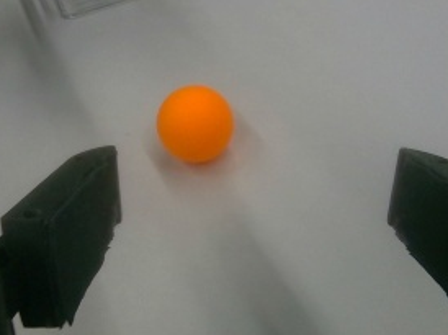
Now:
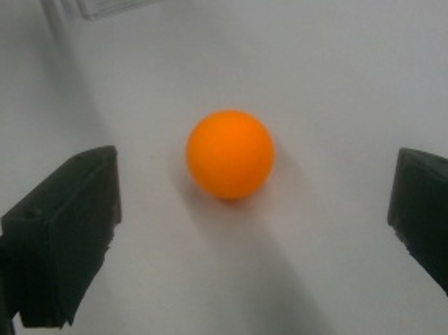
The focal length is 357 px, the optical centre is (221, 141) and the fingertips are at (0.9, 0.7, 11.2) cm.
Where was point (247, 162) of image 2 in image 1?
[210, 129]
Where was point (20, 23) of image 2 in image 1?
[3, 25]
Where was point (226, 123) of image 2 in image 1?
[192, 96]
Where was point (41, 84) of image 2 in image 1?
[27, 79]
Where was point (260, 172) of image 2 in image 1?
[223, 138]
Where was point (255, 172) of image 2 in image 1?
[218, 137]
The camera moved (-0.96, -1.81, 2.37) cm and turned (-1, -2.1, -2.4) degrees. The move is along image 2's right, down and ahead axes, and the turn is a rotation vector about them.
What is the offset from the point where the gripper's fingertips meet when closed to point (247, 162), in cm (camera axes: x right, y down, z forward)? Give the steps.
Same point in image 1: (210, 129)
Lens distortion: small
Without the rotation = (210, 129) rotated by (1, 2.1, 2.4) degrees = (224, 123)
Shift in y = 123 − 162 = -39 px
Pixels from centre = 123 − 141 = -18 px
Depth = (focal length × move down − pixels from centre × move ahead) / shift = (357 × (-1.81) − (-18) × 2.37) / (-39) = (-646.17 − (-42.66)) / (-39) = -603.51 / (-39) = 15.5 cm
Right of the camera = (x − centre x) × depth / focal length = (247 − 221) × 15.5 / 357 = 1.1 cm
Down from the camera = (y − centre y) × depth / focal length = (162 − 141) × 15.5 / 357 = 0.9 cm
From the fingertips = (right, down, depth) − fingertips = (1.1, 0.9, 15.5) − (0.9, 0.7, 11.2) = (0.2, 0.2, 4.3) cm
Between the fingers? no
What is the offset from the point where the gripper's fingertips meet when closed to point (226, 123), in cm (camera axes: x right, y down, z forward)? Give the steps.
Same point in image 1: (192, 96)
Lens distortion: small
Without the rotation = (192, 96) rotated by (1, 2.1, 2.4) degrees = (207, 89)
Shift in y = 89 − 123 = -34 px
Pixels from centre = 89 − 141 = -52 px
Depth = (focal length × move down − pixels from centre × move ahead) / shift = (357 × (-1.81) − (-52) × 2.37) / (-34) = (-646.17 − (-123.24)) / (-34) = -522.93 / (-34) = 15.4 cm
Right of the camera = (x − centre x) × depth / focal length = (226 − 221) × 15.4 / 357 = 0.2 cm
Down from the camera = (y − centre y) × depth / focal length = (123 − 141) × 15.4 / 357 = -0.8 cm
From the fingertips = (right, down, depth) − fingertips = (0.2, -0.8, 15.4) − (0.9, 0.7, 11.2) = (-0.7, -1.5, 4.2) cm
Between the fingers? no
